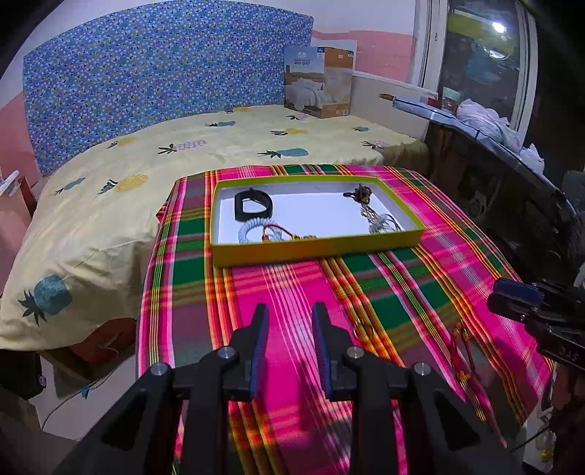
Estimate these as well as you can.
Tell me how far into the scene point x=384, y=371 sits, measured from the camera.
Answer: I'd estimate 0.066m.
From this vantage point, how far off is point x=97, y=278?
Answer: It's 0.338m away.
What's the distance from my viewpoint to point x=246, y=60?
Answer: It's roughly 1.050m from the lens.
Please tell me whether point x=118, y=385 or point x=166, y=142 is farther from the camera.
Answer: That's point x=166, y=142.
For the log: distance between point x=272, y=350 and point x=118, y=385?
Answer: Looks like 0.727m.
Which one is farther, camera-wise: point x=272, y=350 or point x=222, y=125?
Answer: That's point x=222, y=125.
